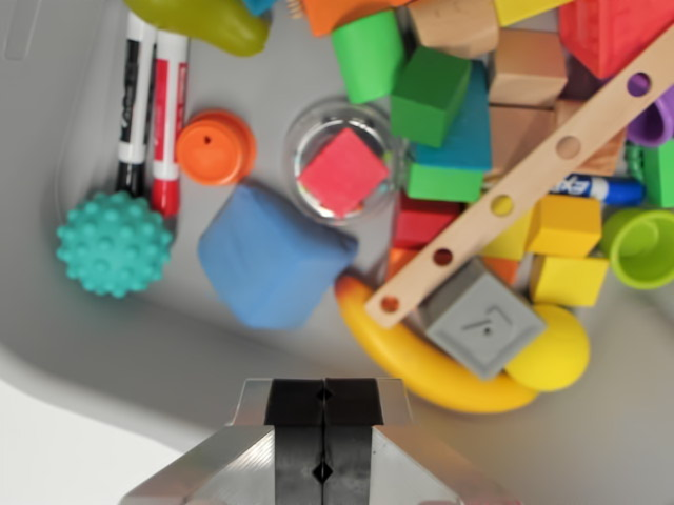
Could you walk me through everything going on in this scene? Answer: A grey bin holds a colourful jumble of items, including wooden and painted blocks, a toy banana, markers, a spiky teal ball and a clear round container with a red block in or under it. A wooden strip with holes lies across the blocks on the right, and a blue faceted object sits near the middle. The gripper's metallic and black fingers reach in from the bottom edge.
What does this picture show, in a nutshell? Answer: It shows a robot gripper over a grey bin filled with colourful blocks, toys and markers.
How far does point (171, 281) lie from the point of view of this shot, in millimetres? A rough figure will do. Answer: 400 mm
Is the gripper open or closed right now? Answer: The gripper is closed.
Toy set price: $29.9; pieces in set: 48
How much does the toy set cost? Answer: $29.9
